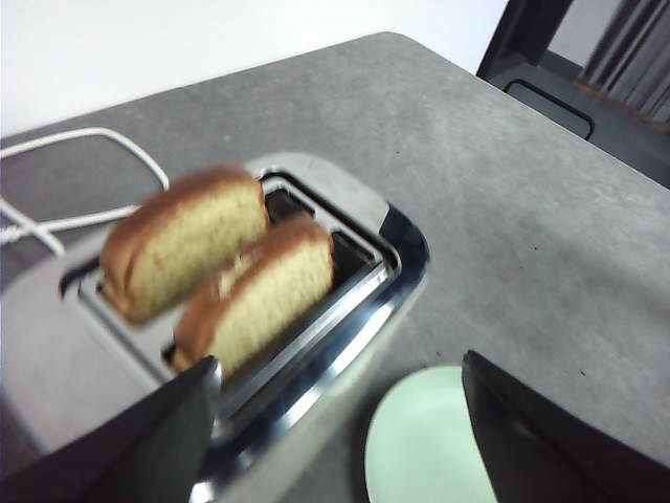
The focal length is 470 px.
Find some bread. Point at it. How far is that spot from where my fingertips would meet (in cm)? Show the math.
Where the fingertips would meet: pixel (346, 366), depth ≈ 12.3 cm
Bread: pixel (161, 250), depth ≈ 24.8 cm
Ahead = object depth - fingertip depth = 24.8 - 12.3 = 12.5 cm
Right of the fingertips ≈ -9.5 cm
Down from the fingertips ≈ -3.0 cm
Straight-line distance = sqrt(ahead^2 + right^2 + down^2) = sqrt(12.5^2 + (-9.5)^2 + (-3.0)^2) = 16.0 cm
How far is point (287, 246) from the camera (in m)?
0.239
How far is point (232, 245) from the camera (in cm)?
29.6
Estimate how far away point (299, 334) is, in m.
0.258
